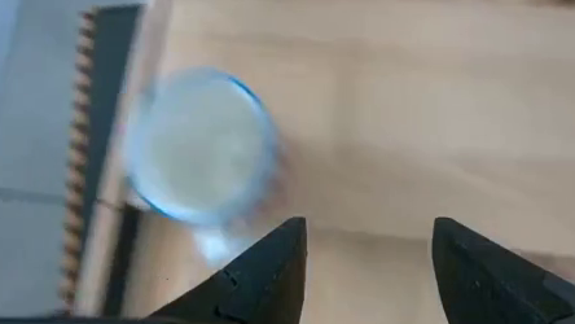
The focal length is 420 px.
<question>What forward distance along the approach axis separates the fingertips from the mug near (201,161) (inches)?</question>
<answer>4.8 inches</answer>
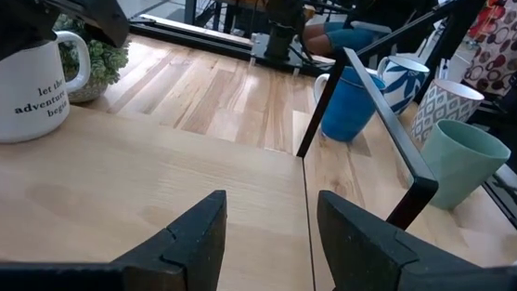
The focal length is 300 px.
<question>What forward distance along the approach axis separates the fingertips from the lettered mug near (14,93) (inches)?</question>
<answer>6.5 inches</answer>
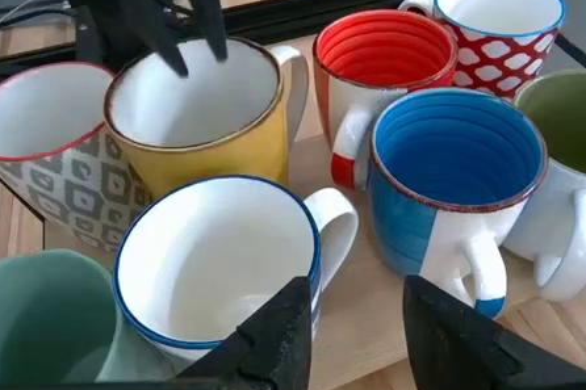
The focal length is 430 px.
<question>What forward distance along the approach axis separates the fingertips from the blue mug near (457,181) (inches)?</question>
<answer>6.3 inches</answer>
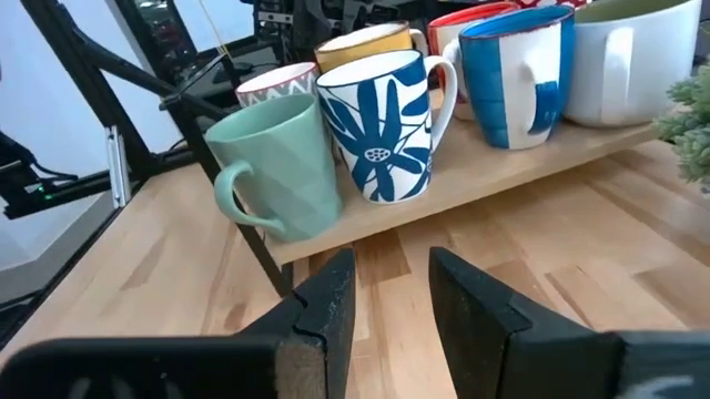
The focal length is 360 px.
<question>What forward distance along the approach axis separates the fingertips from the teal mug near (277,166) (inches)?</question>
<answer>5.7 inches</answer>
